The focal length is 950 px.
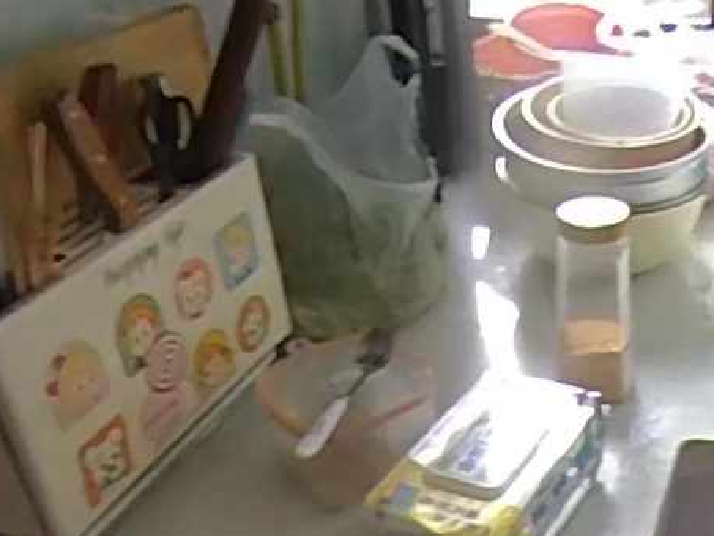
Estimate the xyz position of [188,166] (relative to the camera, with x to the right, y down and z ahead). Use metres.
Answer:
(-0.156, -0.095, 0.965)

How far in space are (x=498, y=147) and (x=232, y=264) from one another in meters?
0.413

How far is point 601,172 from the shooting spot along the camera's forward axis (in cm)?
101.6

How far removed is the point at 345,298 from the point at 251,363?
0.520 ft

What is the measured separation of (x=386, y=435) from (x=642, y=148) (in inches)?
17.82

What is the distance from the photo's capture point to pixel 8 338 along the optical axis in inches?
27.66

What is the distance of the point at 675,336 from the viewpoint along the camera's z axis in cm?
126.4

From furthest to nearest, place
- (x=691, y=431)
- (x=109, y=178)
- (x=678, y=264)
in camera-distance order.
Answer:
(x=678, y=264) → (x=691, y=431) → (x=109, y=178)

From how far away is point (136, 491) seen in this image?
84.9cm

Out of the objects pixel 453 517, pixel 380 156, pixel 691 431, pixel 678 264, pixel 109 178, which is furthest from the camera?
pixel 678 264

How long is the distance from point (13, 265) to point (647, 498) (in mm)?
531

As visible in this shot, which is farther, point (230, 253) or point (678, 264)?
point (678, 264)

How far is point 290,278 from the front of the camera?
3.452ft

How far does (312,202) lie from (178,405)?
275 millimetres

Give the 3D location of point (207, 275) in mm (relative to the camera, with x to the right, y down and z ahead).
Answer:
(-131, 8, 899)

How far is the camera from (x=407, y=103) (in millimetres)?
1188

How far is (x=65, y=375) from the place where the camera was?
76.3 cm

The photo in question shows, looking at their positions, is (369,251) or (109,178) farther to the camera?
(369,251)

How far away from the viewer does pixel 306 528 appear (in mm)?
820

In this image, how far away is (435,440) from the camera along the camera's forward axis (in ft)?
2.557

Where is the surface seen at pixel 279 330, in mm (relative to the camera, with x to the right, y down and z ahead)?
(-77, 66, 1023)

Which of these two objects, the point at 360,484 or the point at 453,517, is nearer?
the point at 453,517

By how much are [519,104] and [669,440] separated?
1.689ft
